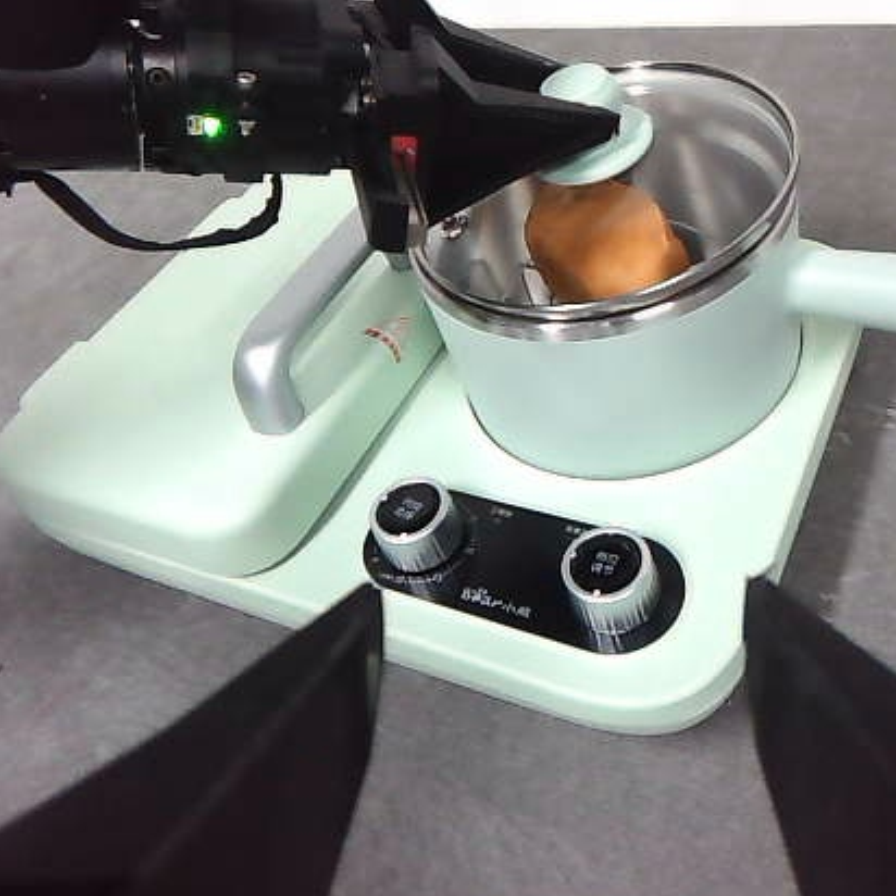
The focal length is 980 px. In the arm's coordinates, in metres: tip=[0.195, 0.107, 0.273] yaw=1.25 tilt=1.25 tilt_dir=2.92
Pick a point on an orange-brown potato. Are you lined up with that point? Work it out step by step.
Orange-brown potato: at (607, 238)
Where the gripper would land, going straight down: below the picture
Gap right in the picture: about -0.009 m
Gap up in the picture: about 0.247 m
Picture right, in the arm's axes = (cos(yaw), sin(yaw)) = (cos(1.25), sin(1.25)) = (0.315, 0.949)
Picture up, in the arm's axes = (-sin(yaw), cos(yaw)) = (-0.949, 0.315)
Move = gap right * picture right + gap up * picture up = -0.009 * (0.315, 0.949) + 0.247 * (-0.949, 0.315) = (-0.237, 0.069) m
Goal = tip + move = (0.195, 0.107) + (-0.237, 0.069) = (-0.042, 0.176) m
Length of the move = sqrt((-0.237)^2 + 0.069^2) = 0.247 m
Lined up (within 0.02 m)? 0.247 >= 0.02, so no
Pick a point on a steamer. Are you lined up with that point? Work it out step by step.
Steamer: at (629, 383)
Where the gripper would land, going straight down: below the picture
Gap right in the picture: about -0.009 m
Gap up in the picture: about 0.196 m
Picture right, in the arm's axes = (cos(yaw), sin(yaw)) = (cos(1.25), sin(1.25)) = (0.315, 0.949)
Picture up, in the arm's axes = (-sin(yaw), cos(yaw)) = (-0.949, 0.315)
Move = gap right * picture right + gap up * picture up = -0.009 * (0.315, 0.949) + 0.196 * (-0.949, 0.315) = (-0.189, 0.053) m
Goal = tip + move = (0.195, 0.107) + (-0.189, 0.053) = (0.006, 0.160) m
Length of the move = sqrt((-0.189)^2 + 0.053^2) = 0.196 m
Lined up (within 0.02 m)? 0.196 >= 0.02, so no
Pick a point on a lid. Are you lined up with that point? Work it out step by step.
Lid: at (714, 144)
Where the gripper would land, going straight down: below the picture
Gap right in the picture: about 0.039 m
Gap up in the picture: about 0.304 m
Picture right, in the arm's axes = (cos(yaw), sin(yaw)) = (cos(1.25), sin(1.25)) = (0.315, 0.949)
Picture up, in the arm's axes = (-sin(yaw), cos(yaw)) = (-0.949, 0.315)
Move = gap right * picture right + gap up * picture up = 0.039 * (0.315, 0.949) + 0.304 * (-0.949, 0.315) = (-0.276, 0.133) m
Goal = tip + move = (0.195, 0.107) + (-0.276, 0.133) = (-0.081, 0.240) m
Length of the move = sqrt((-0.276)^2 + 0.133^2) = 0.306 m
Lined up (within 0.02 m)? 0.306 >= 0.02, so no
